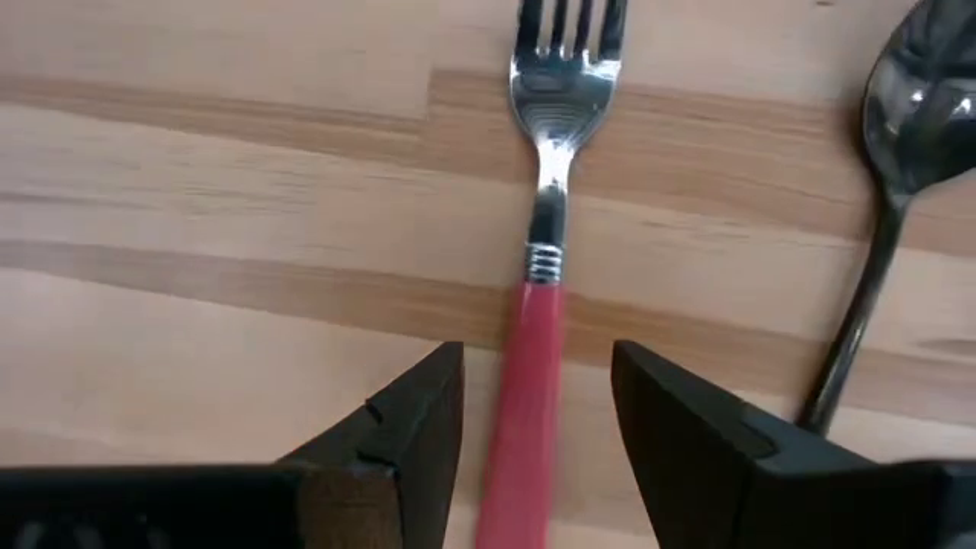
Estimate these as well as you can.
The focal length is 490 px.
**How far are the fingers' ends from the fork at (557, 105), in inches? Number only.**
2.6

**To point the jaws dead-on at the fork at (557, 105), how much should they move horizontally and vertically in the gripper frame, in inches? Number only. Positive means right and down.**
0.2, -2.1

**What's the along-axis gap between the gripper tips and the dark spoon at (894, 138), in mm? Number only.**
32

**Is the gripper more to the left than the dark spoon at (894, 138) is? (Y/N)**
Y

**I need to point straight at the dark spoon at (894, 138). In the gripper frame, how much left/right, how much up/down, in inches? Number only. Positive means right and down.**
3.6, -1.8

